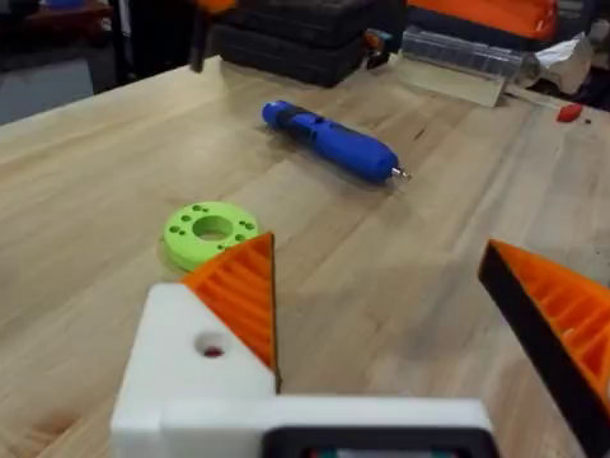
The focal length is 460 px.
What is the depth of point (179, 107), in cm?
68.2
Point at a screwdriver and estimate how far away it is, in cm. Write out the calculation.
Position in the image: (329, 138)
Endpoints: (325, 158), (344, 125)
Size in the image = sqrt((344 - 325)^2 + (158 - 125)^2) = 38 px
Actual size ≈ 4.6 cm
Depth = focal length * actual size / size in the image = 460 * 4.6 / 38 = 55.7 cm
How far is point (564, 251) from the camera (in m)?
0.481
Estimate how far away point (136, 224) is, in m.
0.457
